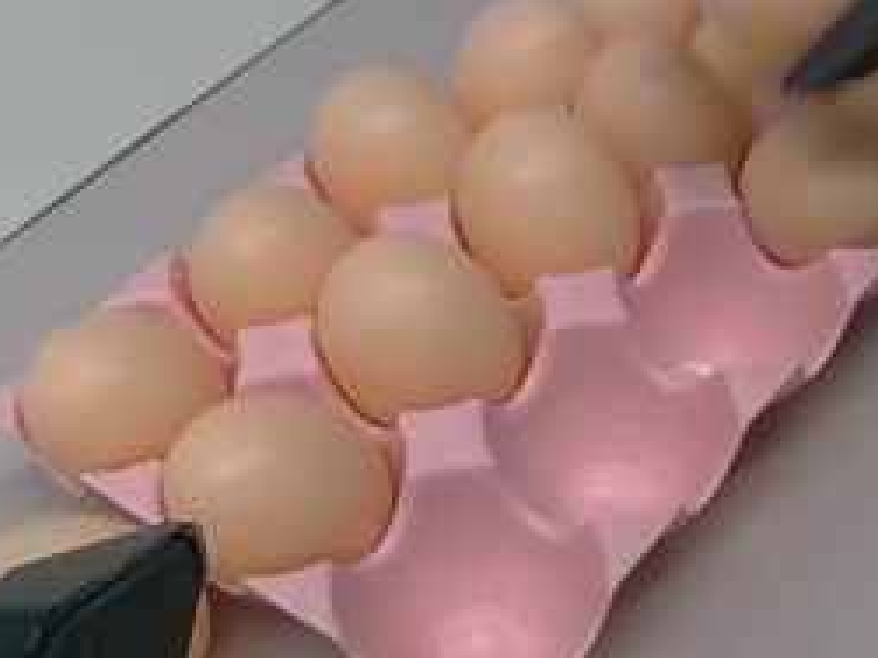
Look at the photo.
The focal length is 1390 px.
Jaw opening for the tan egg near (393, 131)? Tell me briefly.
From the image, the width of the tan egg near (393, 131) is estimated at 3.8 cm.

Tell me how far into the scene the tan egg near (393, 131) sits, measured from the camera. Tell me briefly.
The camera is separated from the tan egg near (393, 131) by 31.3 cm.

